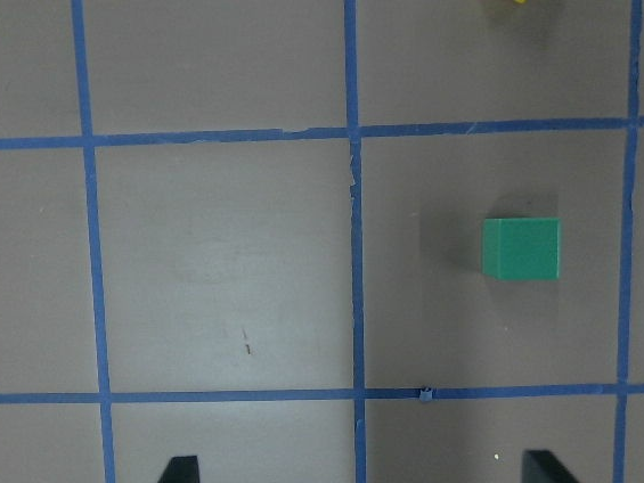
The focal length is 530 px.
[INFO] the green cube near (521, 247) width across: 0.061 m
[INFO] sensor-to-green cube near (521, 247) distance: 0.423 m
